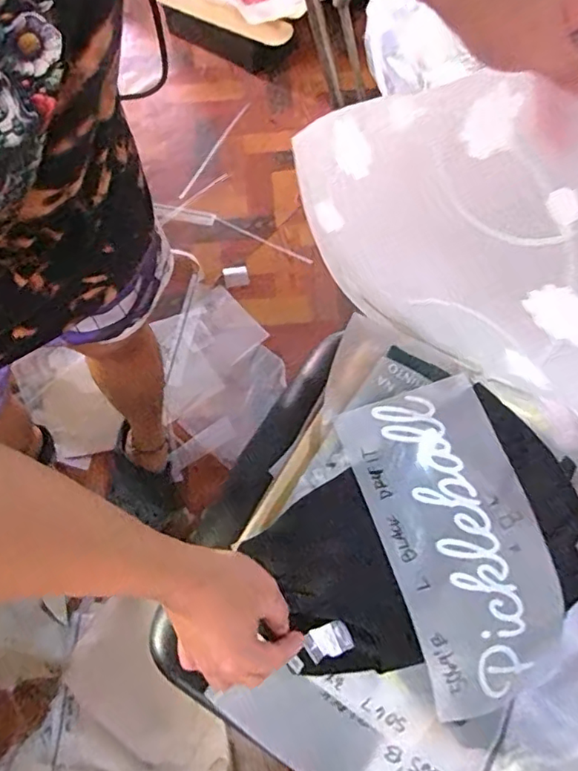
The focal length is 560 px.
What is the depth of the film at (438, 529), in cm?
52.9
